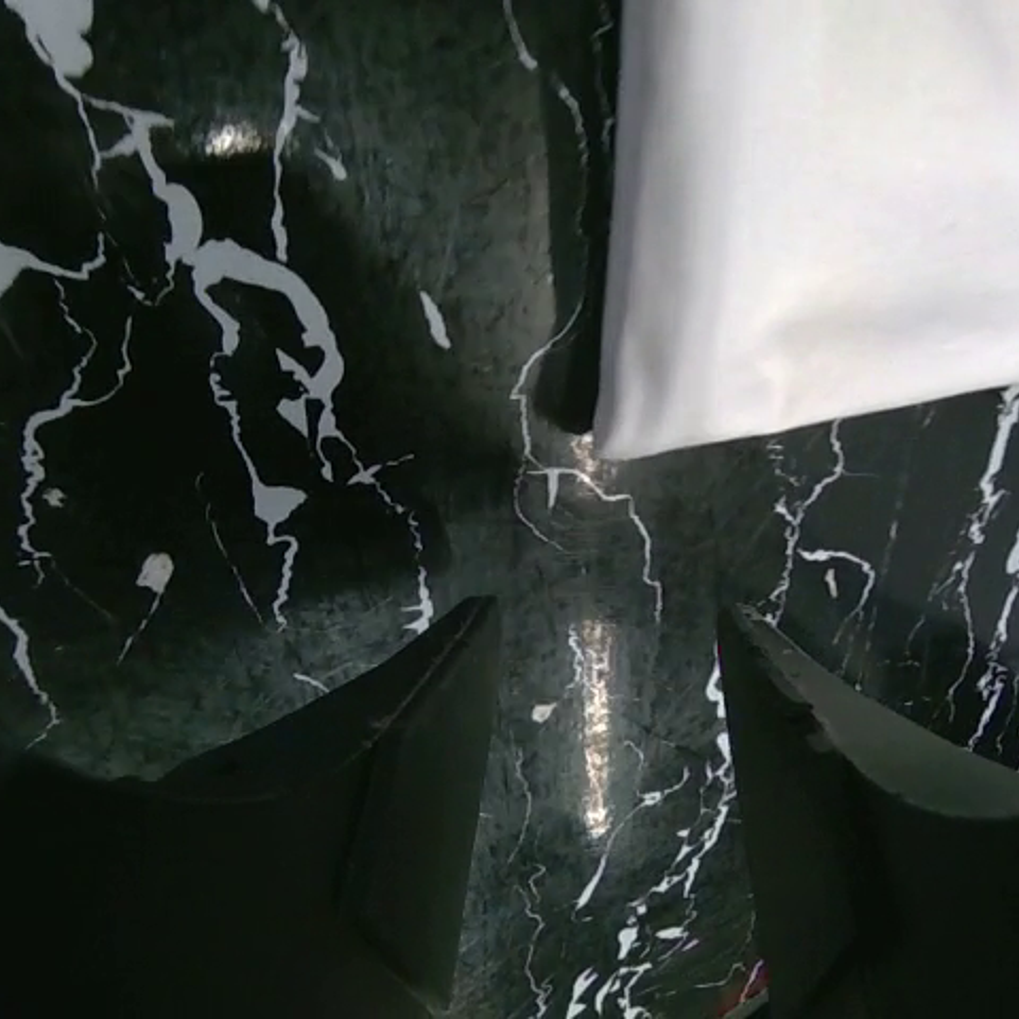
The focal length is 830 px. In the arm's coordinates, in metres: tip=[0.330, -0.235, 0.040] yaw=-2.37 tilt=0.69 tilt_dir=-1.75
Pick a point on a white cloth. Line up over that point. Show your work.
White cloth: at (892, 202)
Going straight down, the gripper lands at: (534, 558)
Offset right in the picture ≈ 0.066 m
Offset up in the picture ≈ 0.067 m
Picture right, in the arm's axes = (cos(yaw), sin(yaw)) = (cos(-2.37), sin(-2.37)) = (-0.717, -0.697)
Picture up, in the arm's axes = (-sin(yaw), cos(yaw)) = (0.697, -0.717)
Move = offset right × picture right + offset up × picture up = 0.066 × (-0.717, -0.697) + 0.067 × (0.697, -0.717) = (-0.001, -0.094) m
Goal = tip + move = (0.330, -0.235) + (-0.001, -0.094) = (0.329, -0.329) m
Length of the move = √((-0.001)² + (-0.094)²) = 0.094 m
Lined up before moving (within 0.02 m)? 0.094 ≥ 0.02, so no
